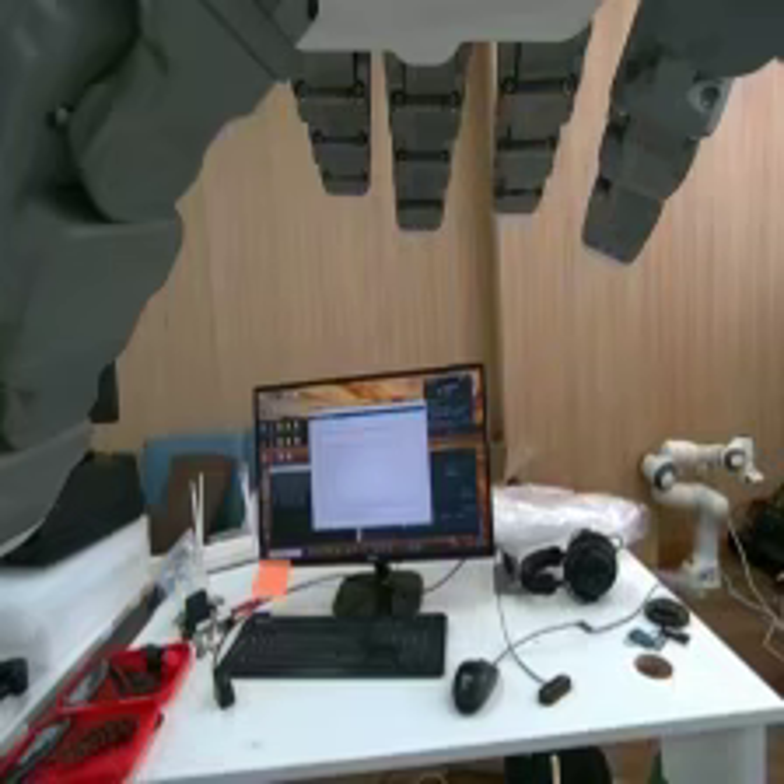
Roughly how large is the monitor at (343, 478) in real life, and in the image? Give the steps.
True span ≈ 52.1 cm
Edge pixels: (261, 482), (488, 471)
Span in the image = √((488 - 261)² + (482 - 471)²) = 227 px
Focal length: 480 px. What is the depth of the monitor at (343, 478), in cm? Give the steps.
Depth = focal length · true span / span in the image = 480 · 52.1 / 227 = 110.2 cm
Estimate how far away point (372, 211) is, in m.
2.61
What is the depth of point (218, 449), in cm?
258.1
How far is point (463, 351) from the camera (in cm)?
266.8
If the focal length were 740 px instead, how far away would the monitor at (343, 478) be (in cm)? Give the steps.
Depth = focal length · true span / span in the image = 740 · 52.1 / 227 = 169.8 cm
